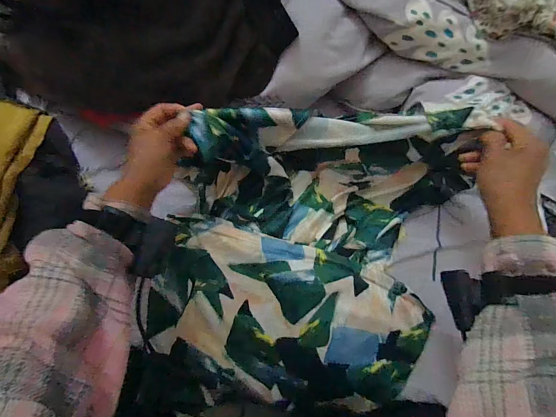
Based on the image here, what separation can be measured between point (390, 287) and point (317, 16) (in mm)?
429

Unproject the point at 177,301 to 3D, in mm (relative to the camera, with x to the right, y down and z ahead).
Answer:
(-160, 148, 477)

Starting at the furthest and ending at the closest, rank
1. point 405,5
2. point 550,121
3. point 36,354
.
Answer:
point 550,121 → point 405,5 → point 36,354

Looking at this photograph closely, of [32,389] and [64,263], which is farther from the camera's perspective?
[64,263]

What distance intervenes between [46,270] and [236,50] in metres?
0.374

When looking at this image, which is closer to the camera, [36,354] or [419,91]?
[36,354]

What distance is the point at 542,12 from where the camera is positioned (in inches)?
17.26

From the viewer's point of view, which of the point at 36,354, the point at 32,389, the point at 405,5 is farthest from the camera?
the point at 405,5

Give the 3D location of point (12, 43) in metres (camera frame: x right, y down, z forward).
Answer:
(-0.407, -0.252, 0.447)

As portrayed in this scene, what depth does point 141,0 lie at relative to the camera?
0.409m

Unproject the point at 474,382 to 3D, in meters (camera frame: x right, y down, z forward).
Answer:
(0.180, 0.160, 0.295)

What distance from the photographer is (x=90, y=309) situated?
292mm

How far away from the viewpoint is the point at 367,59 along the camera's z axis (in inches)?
20.23

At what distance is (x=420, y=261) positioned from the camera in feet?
1.715

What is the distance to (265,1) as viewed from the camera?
1.463 feet

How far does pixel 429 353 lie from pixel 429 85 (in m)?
0.414

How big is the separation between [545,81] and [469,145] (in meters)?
0.176

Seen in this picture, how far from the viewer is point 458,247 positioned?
51.8cm

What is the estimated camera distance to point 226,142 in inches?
18.12

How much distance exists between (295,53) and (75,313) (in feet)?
1.474

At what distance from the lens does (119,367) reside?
1.005ft

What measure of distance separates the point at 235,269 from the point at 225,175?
161 mm

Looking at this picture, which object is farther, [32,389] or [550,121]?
[550,121]
